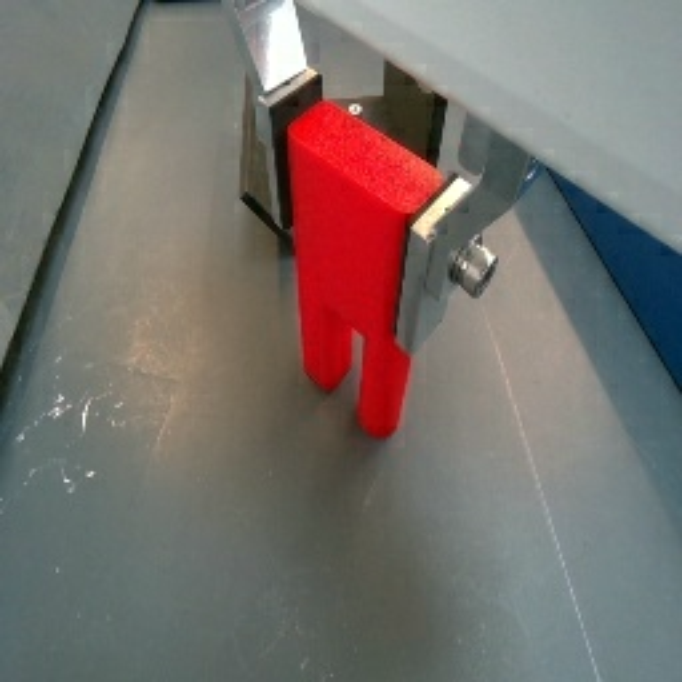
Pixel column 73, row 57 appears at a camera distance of 316 millimeters.
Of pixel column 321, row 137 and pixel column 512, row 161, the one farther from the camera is pixel column 321, row 137.
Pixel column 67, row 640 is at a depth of 157 millimeters.
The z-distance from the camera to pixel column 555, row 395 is 204 millimeters.
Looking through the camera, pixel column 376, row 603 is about 161 millimeters away.
